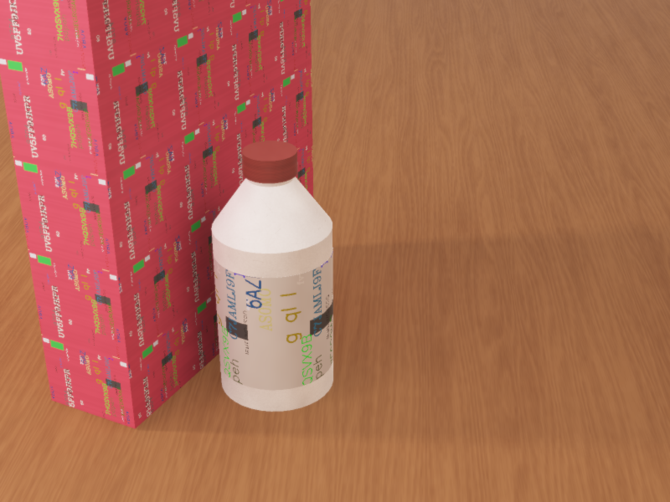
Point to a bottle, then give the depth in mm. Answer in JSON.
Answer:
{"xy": [274, 285], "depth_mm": 565}

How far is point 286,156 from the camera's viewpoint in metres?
0.56

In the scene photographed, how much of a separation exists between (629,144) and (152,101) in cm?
56.9

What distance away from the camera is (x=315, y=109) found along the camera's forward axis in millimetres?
1060

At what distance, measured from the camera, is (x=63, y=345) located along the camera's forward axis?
58.7 centimetres

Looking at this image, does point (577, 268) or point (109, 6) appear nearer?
point (109, 6)

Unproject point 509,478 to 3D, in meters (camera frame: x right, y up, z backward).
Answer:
(0.092, -0.120, -0.551)

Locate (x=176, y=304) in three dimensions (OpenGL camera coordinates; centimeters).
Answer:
(-9.1, -3.1, -60.0)

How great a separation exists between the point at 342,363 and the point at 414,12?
0.85 m

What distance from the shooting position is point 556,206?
0.85m

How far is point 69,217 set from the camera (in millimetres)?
541

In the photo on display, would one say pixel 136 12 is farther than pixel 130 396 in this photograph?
No

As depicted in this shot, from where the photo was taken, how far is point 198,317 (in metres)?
0.62

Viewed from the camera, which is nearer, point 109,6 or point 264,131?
point 109,6

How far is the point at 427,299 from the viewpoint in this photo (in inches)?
28.23

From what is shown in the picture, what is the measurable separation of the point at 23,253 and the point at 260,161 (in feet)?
1.00

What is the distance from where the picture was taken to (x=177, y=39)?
546 mm

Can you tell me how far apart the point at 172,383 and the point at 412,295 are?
191 mm
